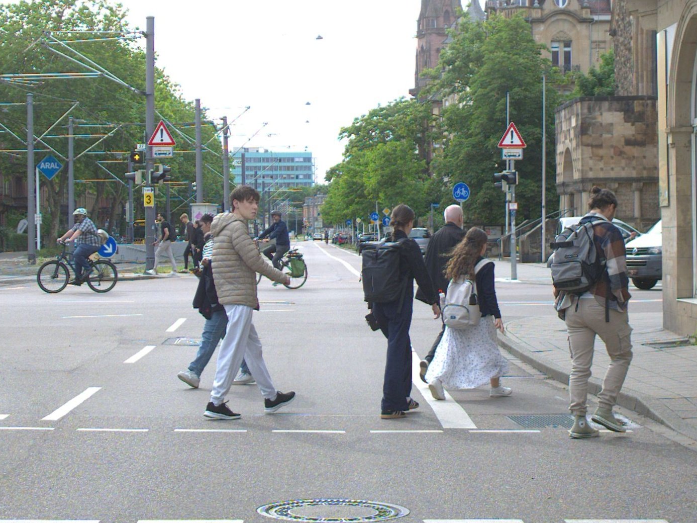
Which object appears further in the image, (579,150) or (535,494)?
(579,150)

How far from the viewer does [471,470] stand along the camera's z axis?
10.5m

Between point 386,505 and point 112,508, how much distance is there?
1441mm

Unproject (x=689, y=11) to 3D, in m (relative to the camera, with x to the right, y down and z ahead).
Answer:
(4.19, -3.05, 21.20)

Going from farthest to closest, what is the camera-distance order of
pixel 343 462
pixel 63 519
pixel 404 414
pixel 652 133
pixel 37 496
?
pixel 652 133 > pixel 404 414 > pixel 343 462 > pixel 37 496 > pixel 63 519

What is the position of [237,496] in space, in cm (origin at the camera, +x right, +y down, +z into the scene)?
(-60, 127, 938)

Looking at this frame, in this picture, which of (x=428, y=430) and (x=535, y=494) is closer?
(x=535, y=494)

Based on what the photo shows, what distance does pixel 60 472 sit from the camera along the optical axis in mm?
10282

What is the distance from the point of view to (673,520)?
8.74 meters

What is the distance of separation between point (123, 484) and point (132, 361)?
30.5 feet

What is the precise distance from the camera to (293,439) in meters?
12.1

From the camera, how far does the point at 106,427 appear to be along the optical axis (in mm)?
12751

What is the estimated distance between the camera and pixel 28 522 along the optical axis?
28.1 feet

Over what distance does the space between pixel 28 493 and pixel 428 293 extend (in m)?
4.71

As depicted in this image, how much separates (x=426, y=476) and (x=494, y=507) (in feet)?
3.81

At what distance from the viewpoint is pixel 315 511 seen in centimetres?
899

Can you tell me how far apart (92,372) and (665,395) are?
19.9 feet

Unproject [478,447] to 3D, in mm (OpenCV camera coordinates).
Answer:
(879, 1254, 11711)

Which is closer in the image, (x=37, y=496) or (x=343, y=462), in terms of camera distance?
(x=37, y=496)

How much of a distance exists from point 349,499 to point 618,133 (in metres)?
64.2

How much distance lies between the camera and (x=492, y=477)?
10179 millimetres

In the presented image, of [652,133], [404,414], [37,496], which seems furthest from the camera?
[652,133]

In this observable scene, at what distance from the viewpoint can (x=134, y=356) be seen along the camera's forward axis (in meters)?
19.9
